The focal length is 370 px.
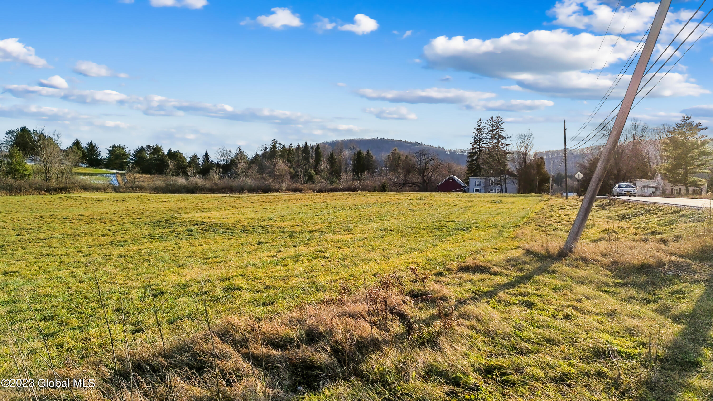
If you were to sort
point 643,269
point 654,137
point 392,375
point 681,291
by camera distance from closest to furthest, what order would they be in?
point 392,375
point 681,291
point 643,269
point 654,137

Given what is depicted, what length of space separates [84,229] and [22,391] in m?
20.4

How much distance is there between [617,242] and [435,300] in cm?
645

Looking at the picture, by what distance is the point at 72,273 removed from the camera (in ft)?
38.7

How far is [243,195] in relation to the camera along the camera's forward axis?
48.2 m

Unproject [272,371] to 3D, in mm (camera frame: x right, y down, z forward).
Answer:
(-998, 2024, 4434)

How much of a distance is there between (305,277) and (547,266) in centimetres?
602

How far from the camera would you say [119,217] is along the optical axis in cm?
2547

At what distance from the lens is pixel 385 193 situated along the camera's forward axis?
50.1 metres

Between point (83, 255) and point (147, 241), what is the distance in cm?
324

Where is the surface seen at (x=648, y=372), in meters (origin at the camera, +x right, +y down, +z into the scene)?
(2.98, 1.75, 3.81)

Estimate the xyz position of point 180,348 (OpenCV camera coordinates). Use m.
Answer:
(-2.36, 1.98, 5.02)

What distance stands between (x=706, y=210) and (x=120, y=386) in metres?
16.9

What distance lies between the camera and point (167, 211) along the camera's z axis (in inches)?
1134

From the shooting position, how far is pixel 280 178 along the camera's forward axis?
65.1 m

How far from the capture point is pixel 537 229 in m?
16.5

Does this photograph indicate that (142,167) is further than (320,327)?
Yes

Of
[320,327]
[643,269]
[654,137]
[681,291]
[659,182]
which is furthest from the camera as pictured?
[654,137]

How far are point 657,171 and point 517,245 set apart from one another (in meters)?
56.2

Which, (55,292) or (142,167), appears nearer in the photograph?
(55,292)

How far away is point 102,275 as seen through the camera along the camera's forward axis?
37.6 feet

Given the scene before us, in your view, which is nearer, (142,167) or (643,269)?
(643,269)

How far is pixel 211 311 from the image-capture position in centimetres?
743
